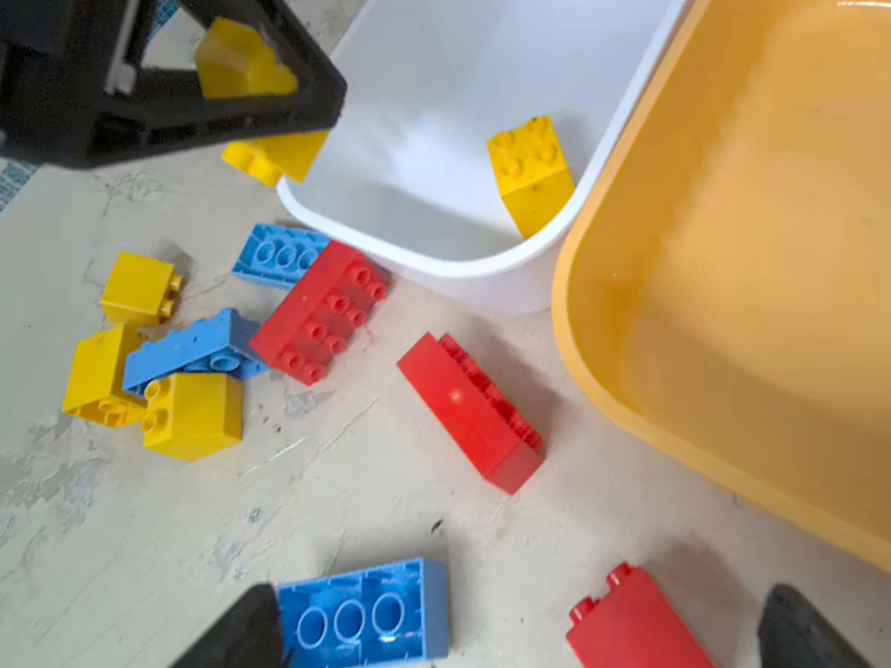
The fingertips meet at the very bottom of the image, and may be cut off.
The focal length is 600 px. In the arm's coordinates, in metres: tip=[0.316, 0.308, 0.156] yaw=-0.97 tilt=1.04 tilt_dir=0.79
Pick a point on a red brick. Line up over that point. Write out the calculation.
Red brick: at (645, 659)
Where the gripper would land: (637, 661)
Gap right in the image ≈ 0.003 m
Gap up in the image ≈ 0.001 m
Image right, in the arm's axes = (cos(yaw), sin(yaw)) = (cos(-0.97), sin(-0.97)) = (0.565, -0.825)
Image up, in the arm's axes = (-sin(yaw), cos(yaw)) = (0.825, 0.565)
Move = gap right · image right + gap up · image up = 0.003 · (0.565, -0.825) + 0.001 · (0.825, 0.565) = (0.003, -0.002) m
Target = tip + move = (0.316, 0.308) + (0.003, -0.002) = (0.319, 0.306) m
Length of the move = √(0.003² + (-0.002)²) = 0.004 m
Lined up to begin with (within 0.02 m)? 0.004 < 0.02, so yes
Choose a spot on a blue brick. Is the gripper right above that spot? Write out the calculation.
Blue brick: at (363, 617)
Where the gripper would land: (637, 661)
Gap right in the image ≈ -0.108 m
Gap up in the image ≈ 0.014 m
Image right, in the arm's axes = (cos(yaw), sin(yaw)) = (cos(-0.97), sin(-0.97)) = (0.565, -0.825)
Image up, in the arm's axes = (-sin(yaw), cos(yaw)) = (0.825, 0.565)
Move = gap right · image right + gap up · image up = -0.108 · (0.565, -0.825) + 0.014 · (0.825, 0.565) = (-0.049, 0.097) m
Target = tip + move = (0.316, 0.308) + (-0.049, 0.097) = (0.267, 0.405) m
Length of the move = √((-0.049)² + 0.097²) = 0.109 m
Lined up (within 0.02 m)? 0.109 ≥ 0.02, so no
